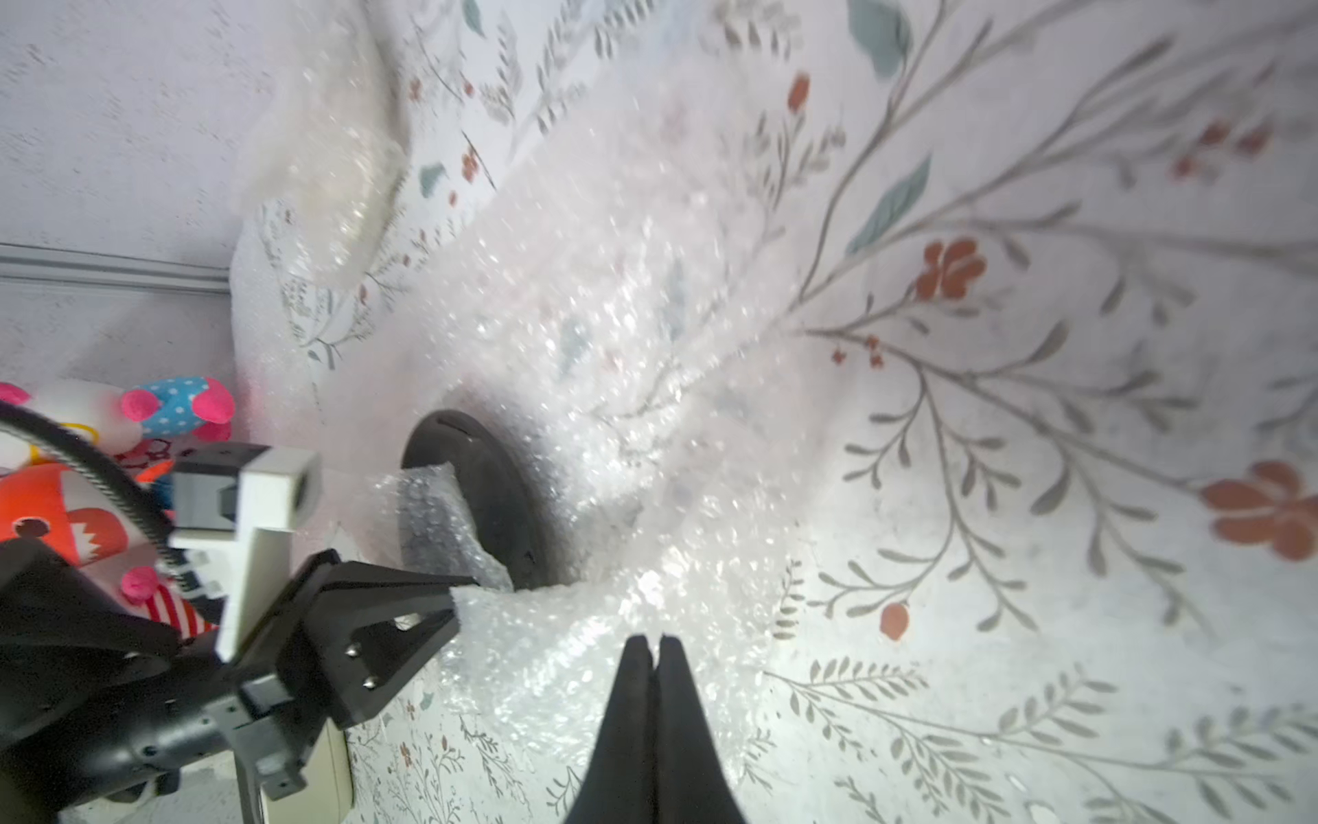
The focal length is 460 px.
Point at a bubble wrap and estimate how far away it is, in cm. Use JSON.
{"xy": [587, 324], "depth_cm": 21.1}
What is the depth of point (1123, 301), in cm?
10.3
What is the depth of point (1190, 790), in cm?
10.2
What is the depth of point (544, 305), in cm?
22.9
